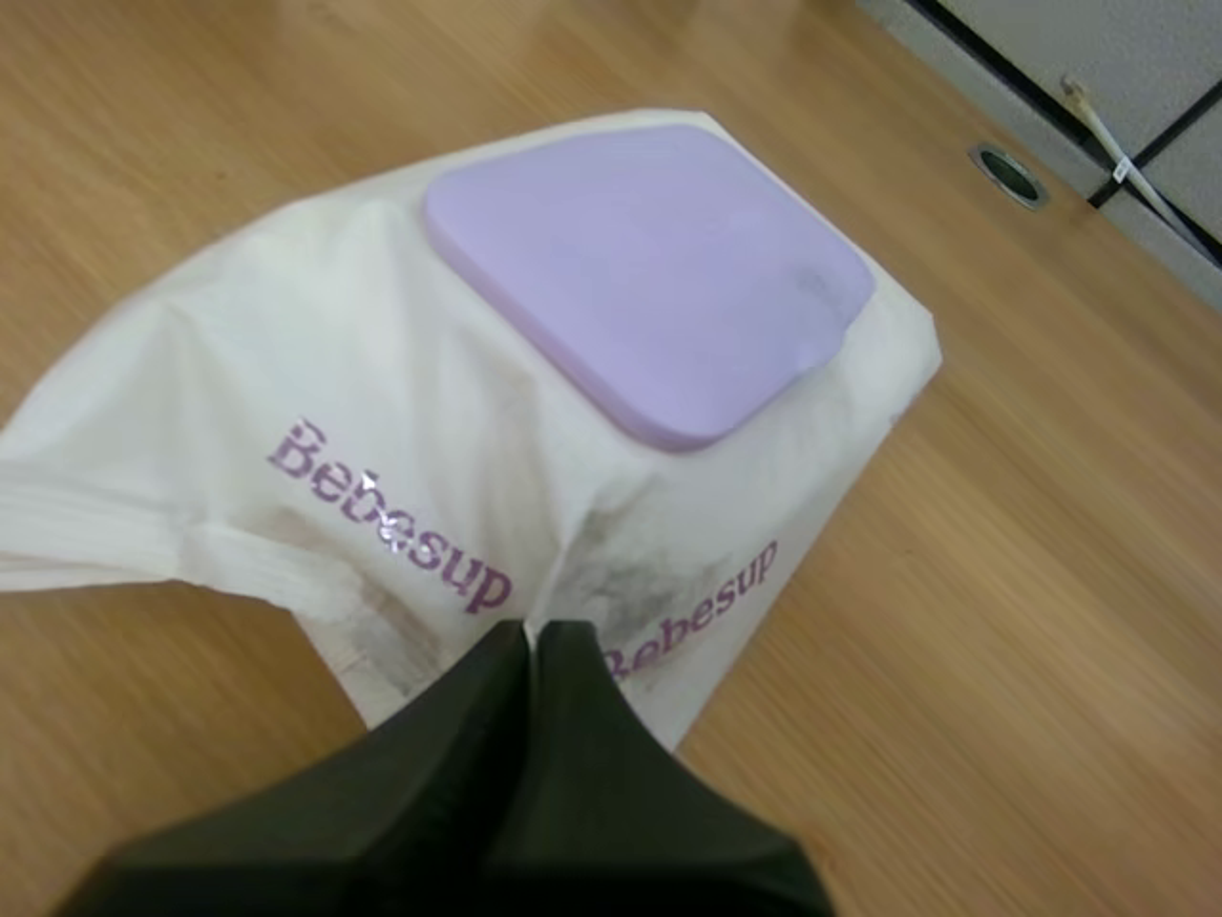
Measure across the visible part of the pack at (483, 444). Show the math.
Physical size ≈ 13.3 cm
Edge pixels: (204, 250), (753, 631)
Size in the image = √((753 - 204)² + (631 - 250)²) = 668 px
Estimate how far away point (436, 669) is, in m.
0.131
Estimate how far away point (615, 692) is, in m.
0.099
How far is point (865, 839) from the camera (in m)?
0.189
